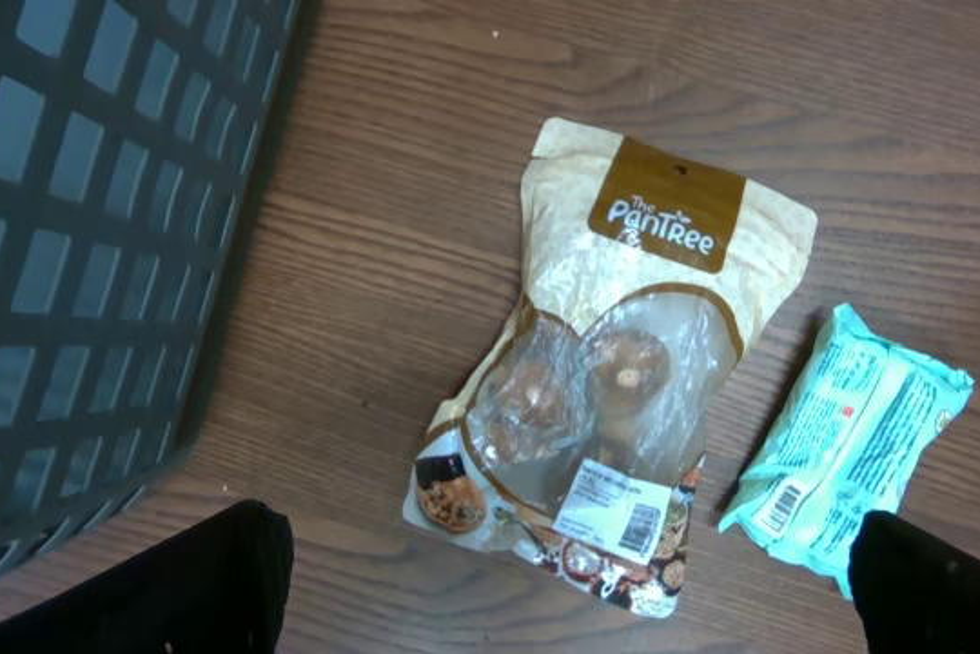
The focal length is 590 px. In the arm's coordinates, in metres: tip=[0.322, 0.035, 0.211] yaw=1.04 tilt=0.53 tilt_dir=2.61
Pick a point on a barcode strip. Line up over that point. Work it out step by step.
Barcode strip: at (645, 516)
Going straight down, the gripper lands at: (563, 429)
Error right in the picture ≈ 0.039 m
Error up in the picture ≈ -0.041 m
Picture right, in the arm's axes = (cos(yaw), sin(yaw)) = (cos(1.04), sin(1.04)) = (0.506, 0.862)
Picture up, in the arm's axes = (-sin(yaw), cos(yaw)) = (-0.862, 0.506)
Move = error right × picture right + error up × picture up = 0.039 × (0.506, 0.862) + (-0.041) × (-0.862, 0.506) = (0.055, 0.013) m
Target = tip + move = (0.322, 0.035) + (0.055, 0.013) = (0.377, 0.048) m
Distance to move = √(0.055² + 0.013²) = 0.057 m
Already lined up (within 0.02 m)? 0.057 ≥ 0.02, so no
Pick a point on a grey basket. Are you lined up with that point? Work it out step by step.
Grey basket: at (137, 93)
Going straight down, the gripper lands at: (563, 429)
Error right in the picture ≈ -0.141 m
Error up in the picture ≈ 0.118 m
Picture right, in the arm's axes = (cos(yaw), sin(yaw)) = (cos(1.04), sin(1.04)) = (0.506, 0.862)
Picture up, in the arm's axes = (-sin(yaw), cos(yaw)) = (-0.862, 0.506)
Move = error right × picture right + error up × picture up = -0.141 × (0.506, 0.862) + 0.118 × (-0.862, 0.506) = (-0.173, -0.062) m
Target = tip + move = (0.322, 0.035) + (-0.173, -0.062) = (0.149, -0.027) m
Distance to move = √((-0.173)² + (-0.062)²) = 0.184 m
Lined up (within 0.02 m)? 0.184 ≥ 0.02, so no
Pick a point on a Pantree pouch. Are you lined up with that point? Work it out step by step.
Pantree pouch: at (556, 475)
Going straight down, the gripper lands at: (563, 429)
Error right in the picture ≈ -0.003 m
Error up in the picture ≈ -0.022 m
Picture right, in the arm's axes = (cos(yaw), sin(yaw)) = (cos(1.04), sin(1.04)) = (0.506, 0.862)
Picture up, in the arm's axes = (-sin(yaw), cos(yaw)) = (-0.862, 0.506)
Move = error right × picture right + error up × picture up = -0.003 × (0.506, 0.862) + (-0.022) × (-0.862, 0.506) = (0.017, -0.014) m
Target = tip + move = (0.322, 0.035) + (0.017, -0.014) = (0.339, 0.021) m
Distance to move = √(0.017² + (-0.014)²) = 0.022 m
Lined up (within 0.02 m)? 0.022 ≥ 0.02, so no
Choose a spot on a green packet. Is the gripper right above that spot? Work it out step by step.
Green packet: at (879, 396)
Going straight down, the gripper lands at: (563, 429)
Error right in the picture ≈ 0.152 m
Error up in the picture ≈ 0.015 m
Picture right, in the arm's axes = (cos(yaw), sin(yaw)) = (cos(1.04), sin(1.04)) = (0.506, 0.862)
Picture up, in the arm's axes = (-sin(yaw), cos(yaw)) = (-0.862, 0.506)
Move = error right × picture right + error up × picture up = 0.152 × (0.506, 0.862) + 0.015 × (-0.862, 0.506) = (0.064, 0.139) m
Target = tip + move = (0.322, 0.035) + (0.064, 0.139) = (0.386, 0.174) m
Distance to move = √(0.064² + 0.139²) = 0.153 m
Lined up (within 0.02 m)? 0.153 ≥ 0.02, so no
